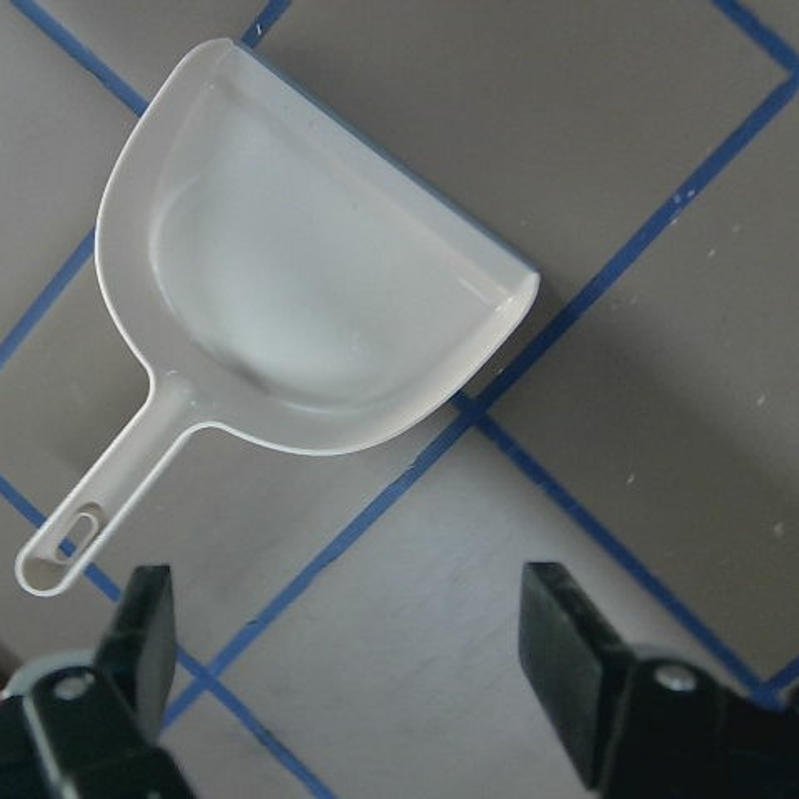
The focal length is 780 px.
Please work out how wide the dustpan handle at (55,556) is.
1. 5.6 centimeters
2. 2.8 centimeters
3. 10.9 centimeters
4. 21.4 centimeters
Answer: 2.
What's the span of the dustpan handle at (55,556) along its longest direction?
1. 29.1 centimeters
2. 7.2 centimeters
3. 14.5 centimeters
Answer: 3.
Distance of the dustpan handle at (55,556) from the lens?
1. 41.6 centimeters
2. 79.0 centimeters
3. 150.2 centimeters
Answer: 1.
